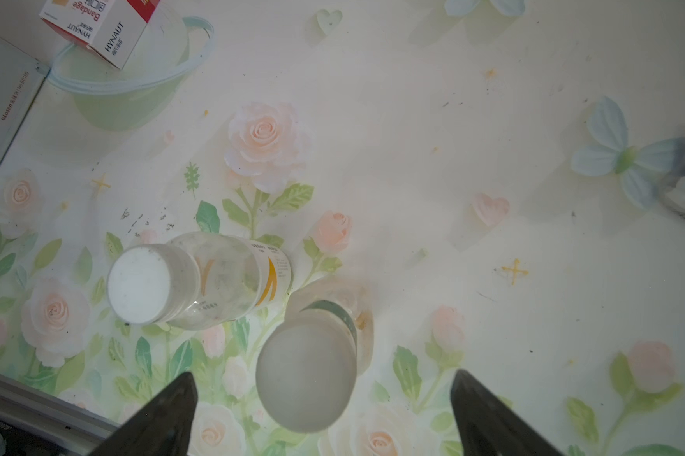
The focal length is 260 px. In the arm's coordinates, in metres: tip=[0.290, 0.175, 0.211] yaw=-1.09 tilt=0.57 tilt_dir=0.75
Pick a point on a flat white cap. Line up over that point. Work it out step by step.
Flat white cap: at (140, 290)
Going straight down, the gripper lands at: (354, 296)
Offset right in the image ≈ -0.101 m
Offset up in the image ≈ 0.025 m
Image right, in the arm's axes = (cos(yaw), sin(yaw)) = (cos(-1.09), sin(-1.09)) = (0.462, -0.887)
Image up, in the arm's axes = (-sin(yaw), cos(yaw)) = (0.887, 0.462)
Move = offset right × image right + offset up × image up = -0.101 × (0.462, -0.887) + 0.025 × (0.887, 0.462) = (-0.024, 0.101) m
New position = tip + move = (0.290, 0.175) + (-0.024, 0.101) = (0.266, 0.276) m
Distance to move = √((-0.024)² + 0.101²) = 0.104 m
Lined up already (within 0.02 m)? 0.104 ≥ 0.02, so no
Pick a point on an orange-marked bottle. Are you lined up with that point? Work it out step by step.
Orange-marked bottle: at (235, 280)
Going straight down, the gripper lands at: (354, 296)
Offset right in the image ≈ -0.076 m
Offset up in the image ≈ 0.026 m
Image right, in the arm's axes = (cos(yaw), sin(yaw)) = (cos(-1.09), sin(-1.09)) = (0.462, -0.887)
Image up, in the arm's axes = (-sin(yaw), cos(yaw)) = (0.887, 0.462)
Move = offset right × image right + offset up × image up = -0.076 × (0.462, -0.887) + 0.026 × (0.887, 0.462) = (-0.012, 0.079) m
New position = tip + move = (0.290, 0.175) + (-0.012, 0.079) = (0.278, 0.254) m
Distance to move = √((-0.012)² + 0.079²) = 0.080 m
Lined up (within 0.02 m)? 0.080 ≥ 0.02, so no
